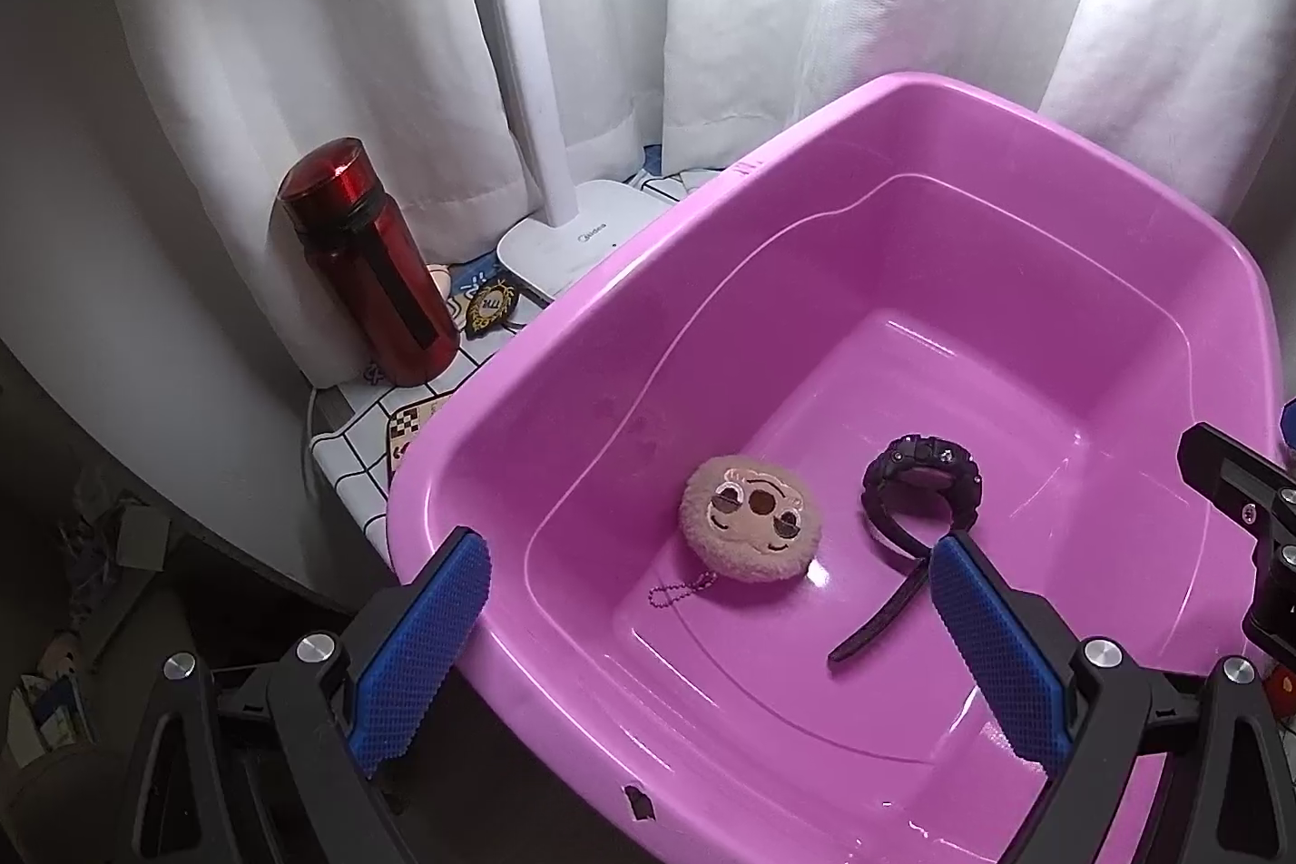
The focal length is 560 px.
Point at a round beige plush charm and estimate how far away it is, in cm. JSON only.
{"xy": [751, 517], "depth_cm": 27.3}
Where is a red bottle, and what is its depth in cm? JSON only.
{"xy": [371, 266], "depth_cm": 29.5}
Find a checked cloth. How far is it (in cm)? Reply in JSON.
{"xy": [385, 425], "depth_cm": 36.5}
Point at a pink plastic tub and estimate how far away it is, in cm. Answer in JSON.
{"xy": [1056, 152], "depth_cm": 25.3}
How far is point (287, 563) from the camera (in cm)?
47.7
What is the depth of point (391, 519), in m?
0.128
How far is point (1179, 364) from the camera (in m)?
0.243
